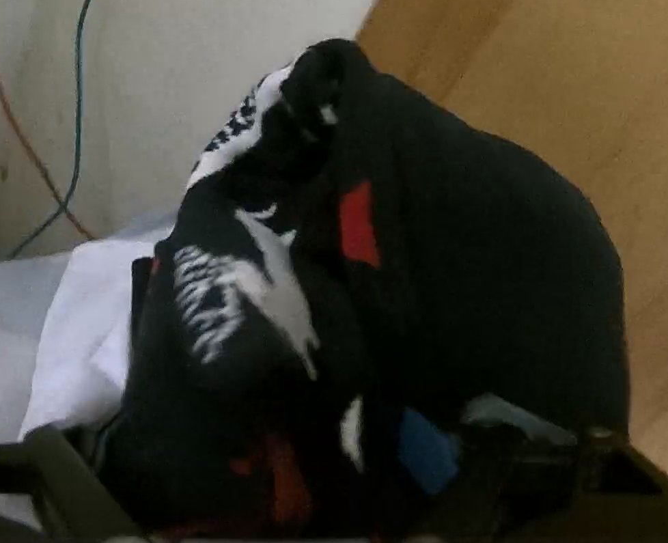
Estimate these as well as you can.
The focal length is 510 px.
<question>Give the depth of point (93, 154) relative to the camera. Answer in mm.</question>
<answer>About 307 mm</answer>
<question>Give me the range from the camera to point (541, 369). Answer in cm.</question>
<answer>About 11.6 cm</answer>
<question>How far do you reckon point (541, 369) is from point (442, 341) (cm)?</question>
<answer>About 2.7 cm</answer>
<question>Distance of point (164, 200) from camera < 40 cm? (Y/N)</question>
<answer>Y</answer>
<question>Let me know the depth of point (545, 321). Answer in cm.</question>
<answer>About 11.5 cm</answer>
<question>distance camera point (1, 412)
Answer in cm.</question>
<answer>About 14.4 cm</answer>
